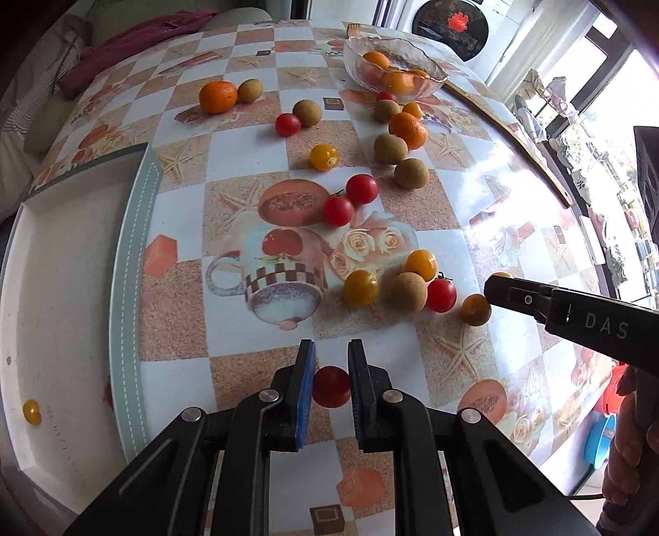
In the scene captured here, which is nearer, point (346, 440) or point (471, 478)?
point (471, 478)

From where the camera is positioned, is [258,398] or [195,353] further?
[195,353]

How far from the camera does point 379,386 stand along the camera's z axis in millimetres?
84

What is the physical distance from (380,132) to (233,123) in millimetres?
140

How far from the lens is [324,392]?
109 millimetres

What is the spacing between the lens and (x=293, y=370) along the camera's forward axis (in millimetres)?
91

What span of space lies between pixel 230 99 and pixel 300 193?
12.8 centimetres

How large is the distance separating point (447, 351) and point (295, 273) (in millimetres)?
115

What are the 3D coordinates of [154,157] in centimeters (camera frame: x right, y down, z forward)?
(-13.6, -9.5, 14.1)

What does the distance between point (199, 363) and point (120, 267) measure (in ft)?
0.249

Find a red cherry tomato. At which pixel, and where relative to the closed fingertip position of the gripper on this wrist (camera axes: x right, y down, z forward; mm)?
[331,386], offset (0, 13, -22)

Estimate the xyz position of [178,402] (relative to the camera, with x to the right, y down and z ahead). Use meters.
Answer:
(-0.094, 0.074, 0.122)

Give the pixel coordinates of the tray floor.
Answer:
[62,416]

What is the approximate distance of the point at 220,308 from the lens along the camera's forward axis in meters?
0.144

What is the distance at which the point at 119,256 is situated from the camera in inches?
4.32

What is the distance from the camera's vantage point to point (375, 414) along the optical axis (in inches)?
2.81

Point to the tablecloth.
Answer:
(444, 205)

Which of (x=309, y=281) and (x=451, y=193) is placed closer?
(x=309, y=281)

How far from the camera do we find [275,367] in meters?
0.140

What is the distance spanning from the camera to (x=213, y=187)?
0.167 m
